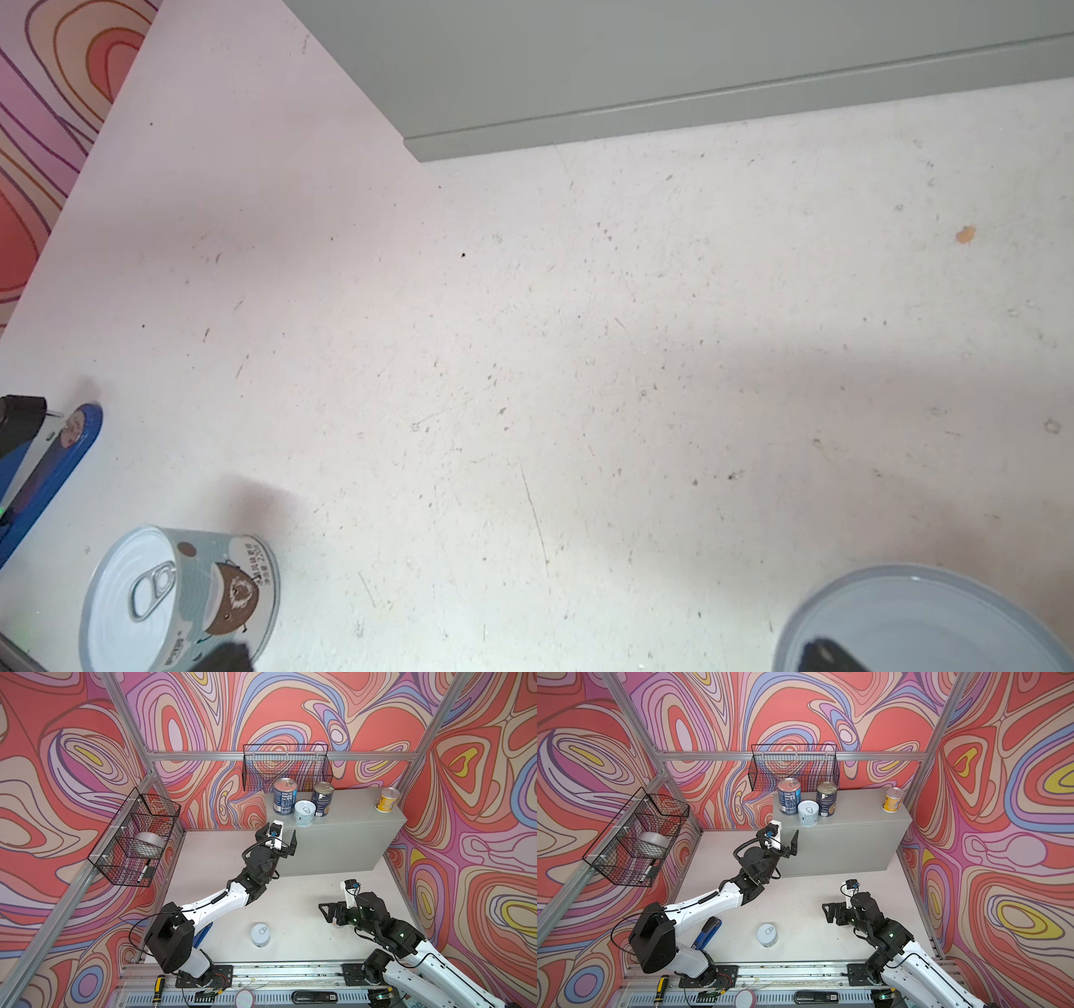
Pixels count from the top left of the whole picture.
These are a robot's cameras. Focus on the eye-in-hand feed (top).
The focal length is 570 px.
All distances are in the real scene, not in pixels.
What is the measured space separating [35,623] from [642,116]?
526 mm

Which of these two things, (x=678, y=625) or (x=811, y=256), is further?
(x=811, y=256)

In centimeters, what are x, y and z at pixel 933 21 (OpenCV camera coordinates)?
(15.9, -11.9, 23.6)

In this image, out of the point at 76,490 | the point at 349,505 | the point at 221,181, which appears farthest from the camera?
the point at 221,181

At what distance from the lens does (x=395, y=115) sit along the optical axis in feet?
1.16

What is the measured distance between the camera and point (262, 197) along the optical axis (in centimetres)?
45.6

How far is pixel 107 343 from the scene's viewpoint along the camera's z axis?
0.48 metres

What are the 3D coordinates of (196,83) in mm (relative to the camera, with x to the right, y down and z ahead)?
(-349, -241, 576)

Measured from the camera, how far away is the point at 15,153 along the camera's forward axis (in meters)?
0.62

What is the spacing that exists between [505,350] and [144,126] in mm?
530

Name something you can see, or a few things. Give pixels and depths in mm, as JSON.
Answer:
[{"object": "white-teal can", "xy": [175, 606], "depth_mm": 266}, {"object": "blue stapler", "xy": [19, 494], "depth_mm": 425}]

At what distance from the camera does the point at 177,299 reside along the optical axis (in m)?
0.46

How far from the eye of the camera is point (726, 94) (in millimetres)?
290

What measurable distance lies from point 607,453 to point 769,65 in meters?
0.19

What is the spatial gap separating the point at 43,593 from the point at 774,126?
0.57 m

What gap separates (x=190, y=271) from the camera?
1.524 ft

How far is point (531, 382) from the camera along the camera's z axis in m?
0.30

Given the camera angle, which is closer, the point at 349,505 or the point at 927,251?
the point at 927,251
